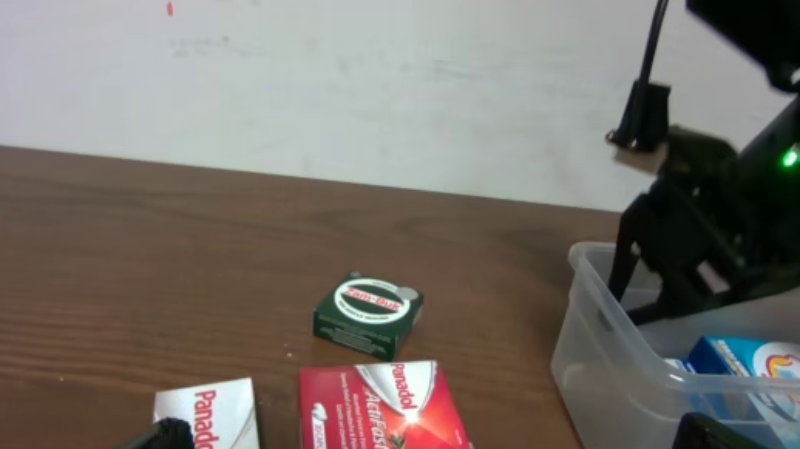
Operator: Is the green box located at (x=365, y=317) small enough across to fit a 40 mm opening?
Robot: No
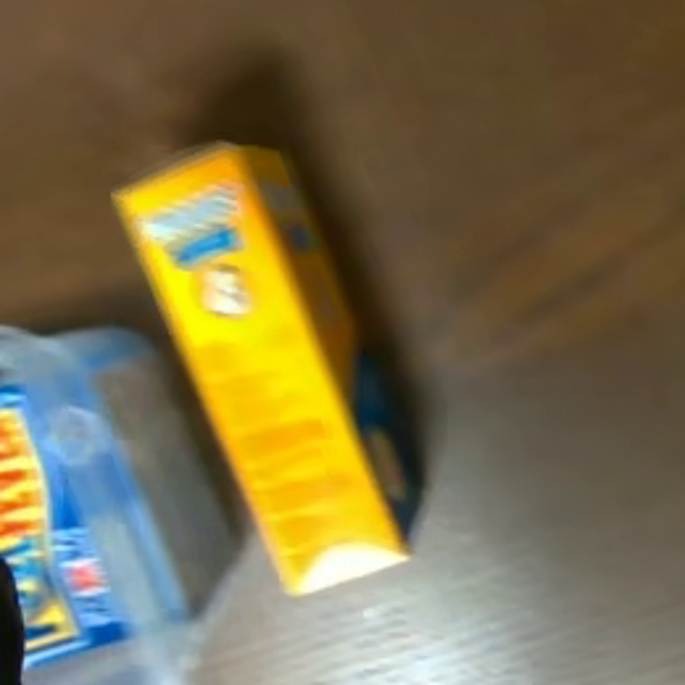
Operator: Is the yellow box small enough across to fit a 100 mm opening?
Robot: Yes
